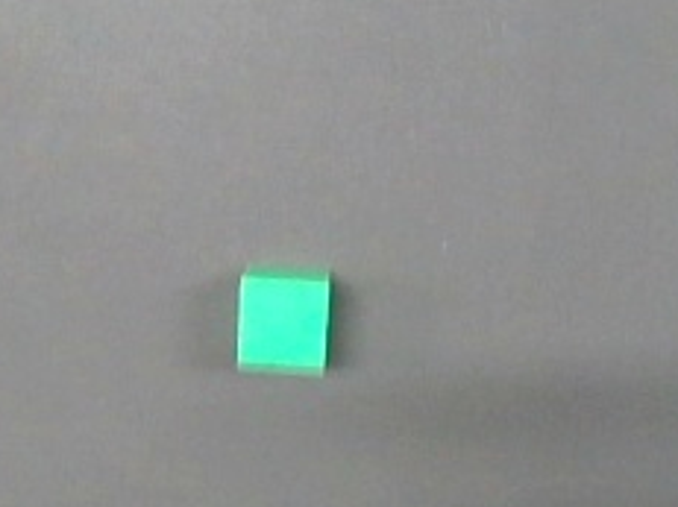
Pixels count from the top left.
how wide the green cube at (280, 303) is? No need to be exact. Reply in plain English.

Edge to edge, the green cube at (280, 303) spans 0.04 m.

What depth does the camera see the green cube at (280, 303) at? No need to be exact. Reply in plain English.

From the lens, the green cube at (280, 303) is about 0.47 m away.

